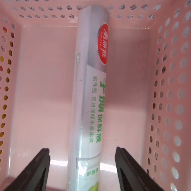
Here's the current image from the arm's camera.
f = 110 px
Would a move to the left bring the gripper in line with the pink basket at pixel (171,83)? nope
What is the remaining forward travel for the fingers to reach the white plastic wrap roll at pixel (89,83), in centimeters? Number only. 6.9
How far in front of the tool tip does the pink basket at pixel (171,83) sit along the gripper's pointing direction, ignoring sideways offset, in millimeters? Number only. 59
